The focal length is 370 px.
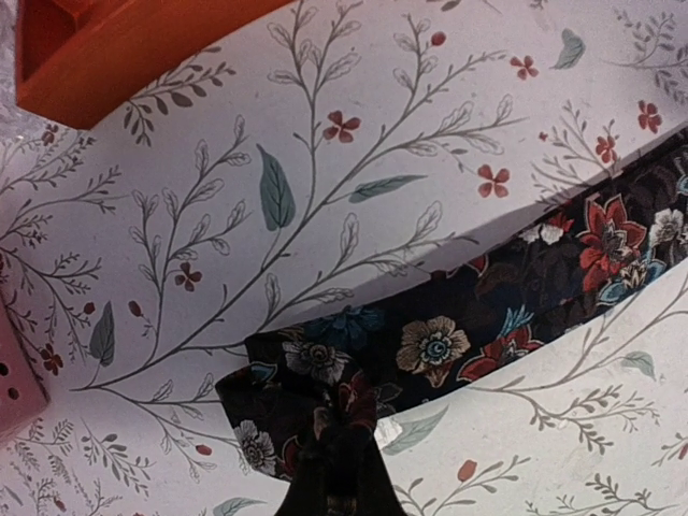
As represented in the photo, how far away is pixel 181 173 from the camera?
14.5 cm

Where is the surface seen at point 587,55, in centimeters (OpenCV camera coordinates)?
(11.3, -9.0, 12.4)

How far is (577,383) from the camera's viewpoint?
0.12 m

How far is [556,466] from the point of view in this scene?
0.13 metres

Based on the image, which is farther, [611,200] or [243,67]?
[243,67]

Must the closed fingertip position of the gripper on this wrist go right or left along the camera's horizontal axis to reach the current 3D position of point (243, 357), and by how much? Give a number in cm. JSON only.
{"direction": "left", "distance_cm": 4.0}

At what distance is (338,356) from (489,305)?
2.11 inches

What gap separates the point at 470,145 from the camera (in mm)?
131

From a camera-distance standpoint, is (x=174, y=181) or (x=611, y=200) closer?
(x=611, y=200)

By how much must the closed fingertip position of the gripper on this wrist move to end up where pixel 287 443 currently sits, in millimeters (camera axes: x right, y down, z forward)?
(-18, 10, 14)

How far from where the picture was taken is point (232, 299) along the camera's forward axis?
14.2cm

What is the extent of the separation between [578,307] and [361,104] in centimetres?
11.5

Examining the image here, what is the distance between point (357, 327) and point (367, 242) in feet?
0.10

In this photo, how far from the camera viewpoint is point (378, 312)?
4.91 inches

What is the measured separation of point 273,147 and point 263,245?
3.9 centimetres

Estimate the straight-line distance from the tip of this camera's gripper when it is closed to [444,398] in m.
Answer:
0.06

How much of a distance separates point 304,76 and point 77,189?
0.13 m

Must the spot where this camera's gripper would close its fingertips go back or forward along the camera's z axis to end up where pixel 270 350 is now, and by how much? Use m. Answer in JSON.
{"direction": "forward", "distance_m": 0.028}

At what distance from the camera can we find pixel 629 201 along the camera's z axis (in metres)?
0.11

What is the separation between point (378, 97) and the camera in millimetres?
135

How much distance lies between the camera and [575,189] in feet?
0.41

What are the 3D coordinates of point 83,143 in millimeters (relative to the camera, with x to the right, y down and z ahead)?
(-133, -57, 152)

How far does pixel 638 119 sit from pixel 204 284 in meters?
0.21

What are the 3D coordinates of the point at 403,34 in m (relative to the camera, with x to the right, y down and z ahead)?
(0.027, -0.092, 0.134)
